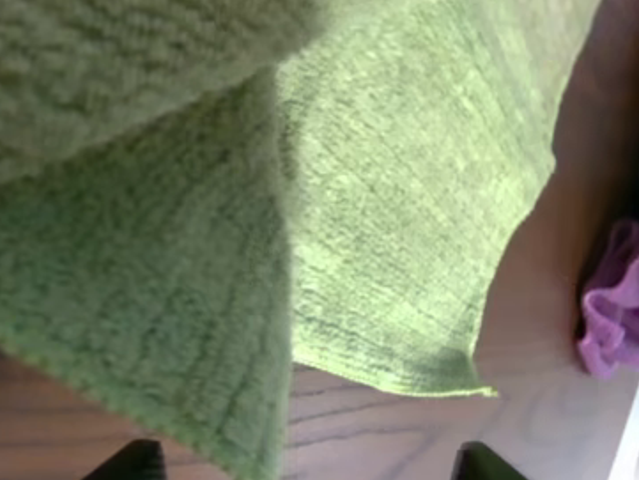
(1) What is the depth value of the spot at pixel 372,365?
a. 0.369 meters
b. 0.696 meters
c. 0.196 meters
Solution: c. 0.196 meters
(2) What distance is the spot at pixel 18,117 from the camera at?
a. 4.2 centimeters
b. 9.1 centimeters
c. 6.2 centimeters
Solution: c. 6.2 centimeters
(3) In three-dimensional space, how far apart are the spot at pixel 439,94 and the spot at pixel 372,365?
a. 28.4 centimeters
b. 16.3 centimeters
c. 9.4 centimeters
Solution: c. 9.4 centimeters
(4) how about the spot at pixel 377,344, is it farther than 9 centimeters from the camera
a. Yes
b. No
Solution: a. Yes
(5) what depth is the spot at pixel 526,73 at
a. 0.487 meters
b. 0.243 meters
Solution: b. 0.243 meters
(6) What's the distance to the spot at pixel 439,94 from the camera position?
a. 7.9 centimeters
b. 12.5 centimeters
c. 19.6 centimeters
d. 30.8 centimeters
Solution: c. 19.6 centimeters
